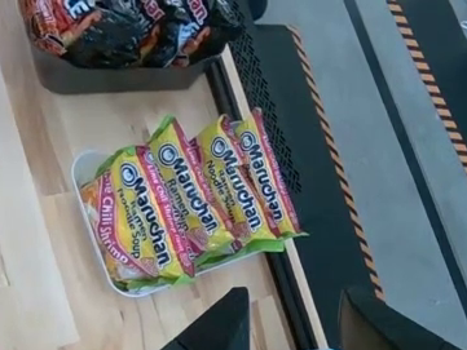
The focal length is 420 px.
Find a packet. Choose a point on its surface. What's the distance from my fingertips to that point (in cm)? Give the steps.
Where the fingertips would meet: pixel (297, 306), depth ≈ 10.9 cm
Packet: pixel (203, 224), depth ≈ 39.0 cm
Ahead = object depth - fingertip depth = 39.0 - 10.9 = 28.1 cm
Right of the fingertips ≈ -6.1 cm
Down from the fingertips ≈ -2.9 cm
Straight-line distance = √(ahead² + right² + down²) = √(28.1² + (-6.1)² + (-2.9)²) = 28.9 cm
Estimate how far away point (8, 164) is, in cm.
41.0
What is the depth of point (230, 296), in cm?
9.9
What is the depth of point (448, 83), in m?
2.04
